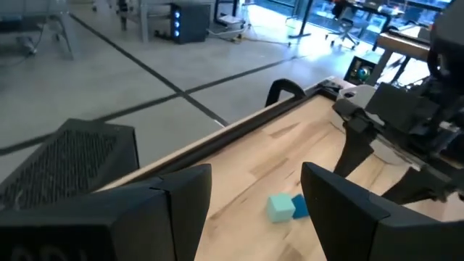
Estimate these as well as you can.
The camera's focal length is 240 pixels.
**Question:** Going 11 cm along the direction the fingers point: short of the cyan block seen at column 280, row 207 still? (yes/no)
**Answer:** yes

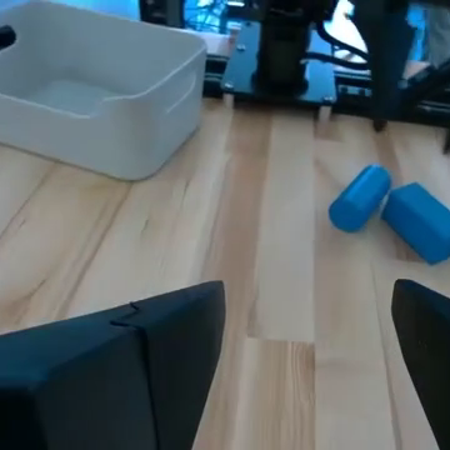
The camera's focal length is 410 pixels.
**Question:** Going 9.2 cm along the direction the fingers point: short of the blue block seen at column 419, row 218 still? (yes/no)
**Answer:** yes

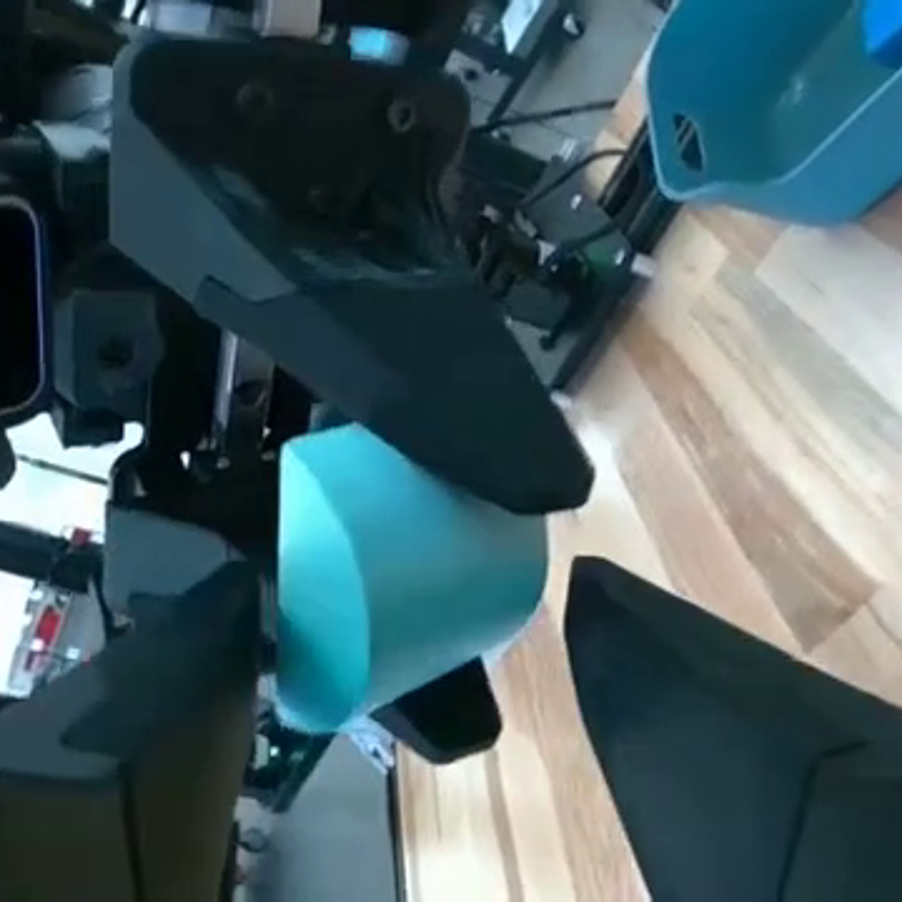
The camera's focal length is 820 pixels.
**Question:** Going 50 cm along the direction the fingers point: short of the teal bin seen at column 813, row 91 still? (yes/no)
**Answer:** no

